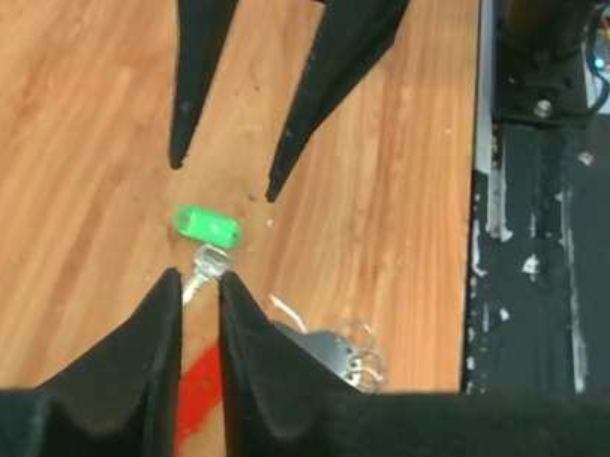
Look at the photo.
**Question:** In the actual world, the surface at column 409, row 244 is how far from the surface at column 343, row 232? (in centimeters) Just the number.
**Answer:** 4.6

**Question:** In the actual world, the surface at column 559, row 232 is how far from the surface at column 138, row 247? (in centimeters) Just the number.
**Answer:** 29.5

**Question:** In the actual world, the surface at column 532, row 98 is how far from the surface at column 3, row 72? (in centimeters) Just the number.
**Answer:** 45.0

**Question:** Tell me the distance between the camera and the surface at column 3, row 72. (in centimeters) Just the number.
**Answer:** 54.4

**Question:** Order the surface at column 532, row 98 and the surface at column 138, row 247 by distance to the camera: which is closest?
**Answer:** surface at column 138, row 247

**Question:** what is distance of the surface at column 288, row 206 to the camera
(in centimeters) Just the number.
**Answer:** 48.2

